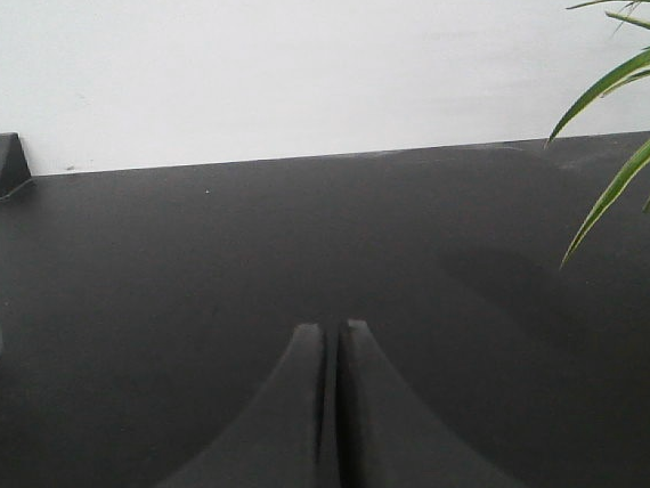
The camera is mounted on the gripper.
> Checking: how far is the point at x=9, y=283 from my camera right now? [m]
0.549 m.
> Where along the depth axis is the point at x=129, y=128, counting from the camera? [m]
0.827 m.
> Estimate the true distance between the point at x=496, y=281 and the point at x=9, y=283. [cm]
45.9 cm.
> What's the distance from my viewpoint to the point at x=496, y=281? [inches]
19.4 in.
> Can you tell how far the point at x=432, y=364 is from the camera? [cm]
39.8 cm.
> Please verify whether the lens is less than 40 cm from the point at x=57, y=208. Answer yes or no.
No.
